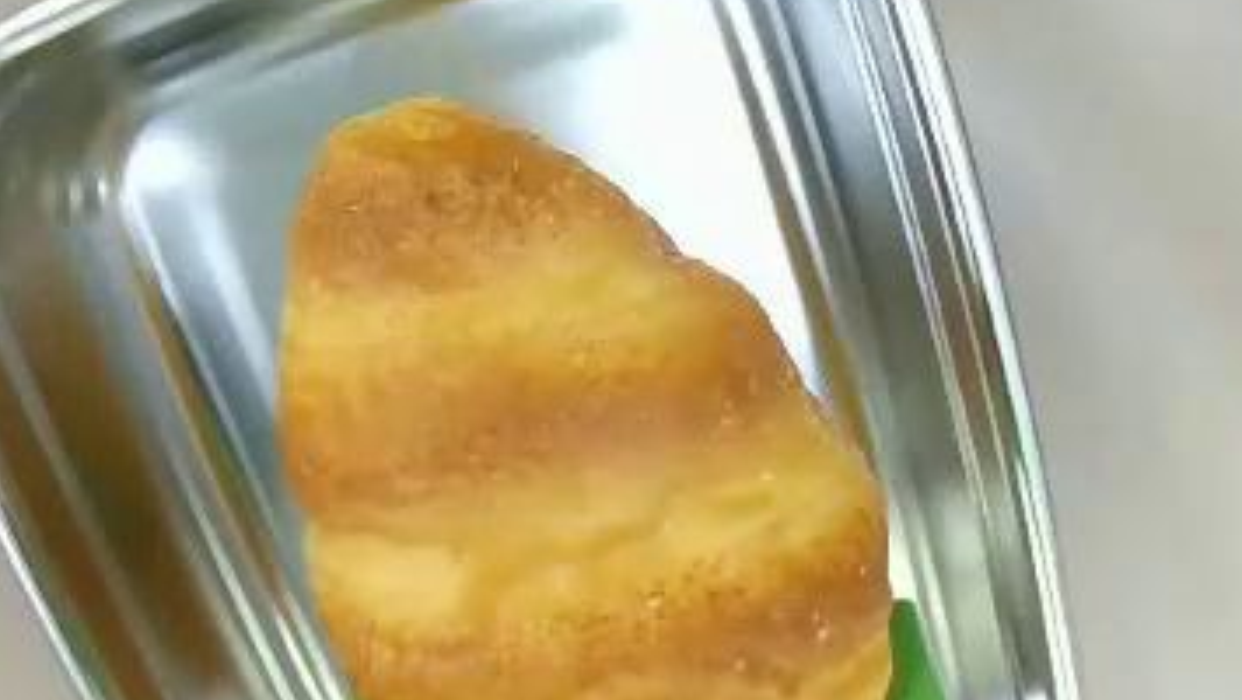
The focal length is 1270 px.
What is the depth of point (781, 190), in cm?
19.6
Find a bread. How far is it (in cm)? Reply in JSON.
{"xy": [589, 589], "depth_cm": 11.1}
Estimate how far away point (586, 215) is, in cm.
11.4
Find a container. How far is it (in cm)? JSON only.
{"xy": [624, 96], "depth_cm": 19.3}
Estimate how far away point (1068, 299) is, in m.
0.206
